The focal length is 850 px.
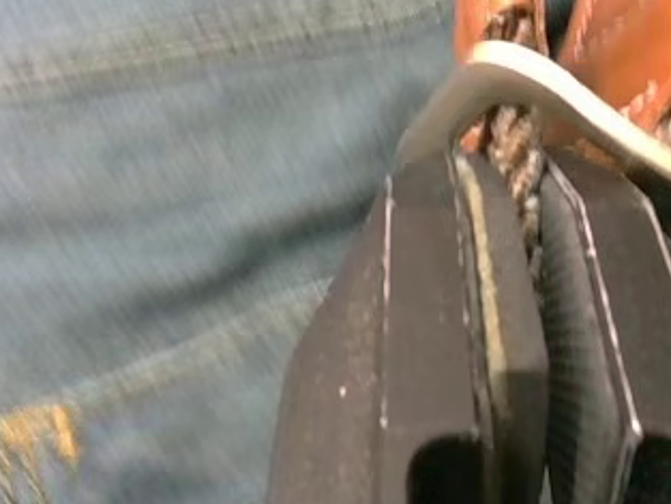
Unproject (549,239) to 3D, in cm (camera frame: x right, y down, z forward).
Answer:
(1.9, -0.1, 7.6)

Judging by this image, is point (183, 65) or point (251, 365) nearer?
point (251, 365)

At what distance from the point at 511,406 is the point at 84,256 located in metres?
0.13

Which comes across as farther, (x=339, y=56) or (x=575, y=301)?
(x=339, y=56)

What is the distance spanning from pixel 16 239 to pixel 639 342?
5.89 inches

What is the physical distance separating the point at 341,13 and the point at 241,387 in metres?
0.08

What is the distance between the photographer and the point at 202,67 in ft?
0.59

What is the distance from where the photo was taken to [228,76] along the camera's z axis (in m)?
0.18

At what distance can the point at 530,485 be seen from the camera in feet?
0.21

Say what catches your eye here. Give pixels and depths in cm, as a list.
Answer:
- buckle [612,123]: 8.2 cm

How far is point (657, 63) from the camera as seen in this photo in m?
0.09

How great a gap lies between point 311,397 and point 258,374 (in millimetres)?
83

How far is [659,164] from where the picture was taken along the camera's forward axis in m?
0.08

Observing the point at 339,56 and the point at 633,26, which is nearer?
the point at 633,26

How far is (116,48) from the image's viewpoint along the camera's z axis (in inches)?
7.64

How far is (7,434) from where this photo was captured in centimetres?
16.5

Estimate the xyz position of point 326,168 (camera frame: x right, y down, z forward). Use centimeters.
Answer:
(-0.1, -1.5, 15.5)

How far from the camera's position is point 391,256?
70 mm
